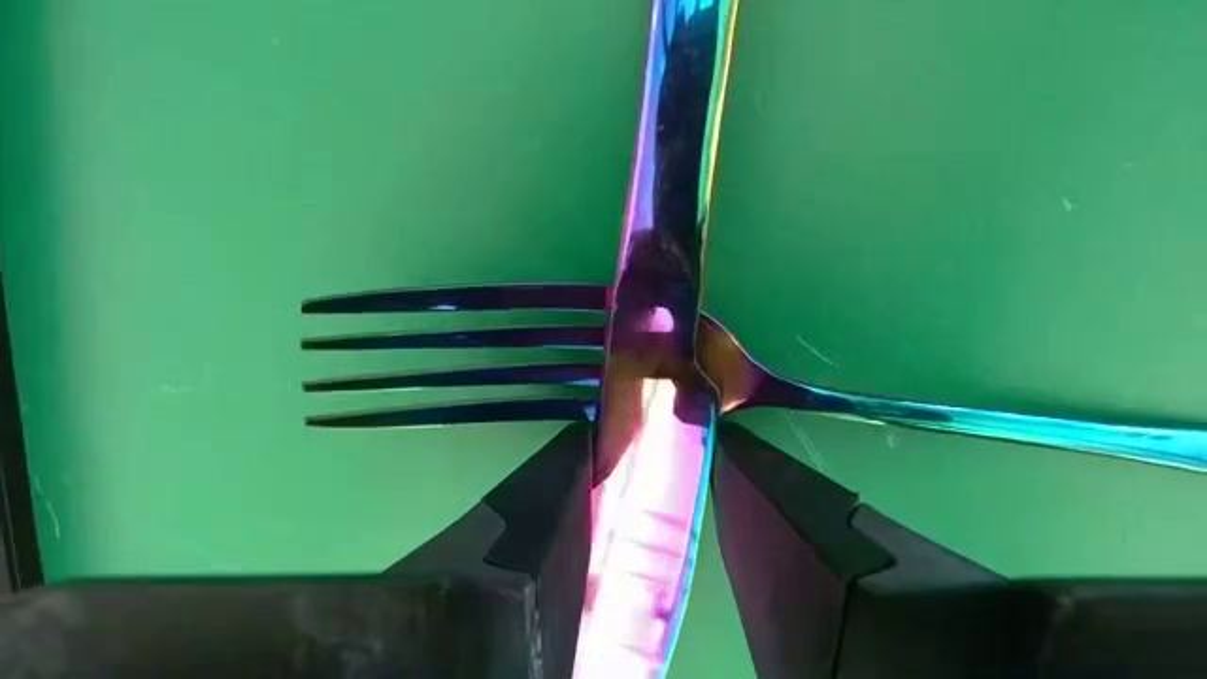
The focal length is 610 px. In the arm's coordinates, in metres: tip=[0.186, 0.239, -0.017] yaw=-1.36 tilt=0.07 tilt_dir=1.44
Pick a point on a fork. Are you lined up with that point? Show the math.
Fork: at (468, 340)
Going straight down, the gripper lands at: (665, 452)
Gap right in the image ≈ -0.032 m
Gap up in the image ≈ 0.021 m
Image right, in the arm's axes = (cos(yaw), sin(yaw)) = (cos(-1.36), sin(-1.36)) = (0.209, -0.978)
Image up, in the arm's axes = (-sin(yaw), cos(yaw)) = (0.978, 0.209)
Move = gap right × image right + gap up × image up = -0.032 × (0.209, -0.978) + 0.021 × (0.978, 0.209) = (0.014, 0.036) m
New position = tip + move = (0.186, 0.239) + (0.014, 0.036) = (0.200, 0.275) m
Length of the move = √(0.014² + 0.036²) = 0.039 m
Lined up (within 0.02 m)? 0.039 ≥ 0.02, so no
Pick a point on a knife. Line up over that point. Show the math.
Knife: at (651, 480)
Going straight down, the gripper lands at: (665, 452)
Gap right in the image ≈ -0.002 m
Gap up in the image ≈ -0.001 m
Image right, in the arm's axes = (cos(yaw), sin(yaw)) = (cos(-1.36), sin(-1.36)) = (0.209, -0.978)
Image up, in the arm's axes = (-sin(yaw), cos(yaw)) = (0.978, 0.209)
Move = gap right × image right + gap up × image up = -0.002 × (0.209, -0.978) + (-0.001) × (0.978, 0.209) = (-0.001, 0.002) m
New position = tip + move = (0.186, 0.239) + (-0.001, 0.002) = (0.185, 0.241) m
Length of the move = √((-0.001)² + 0.002²) = 0.002 m
Lined up already (within 0.02 m)? 0.002 < 0.02, so yes
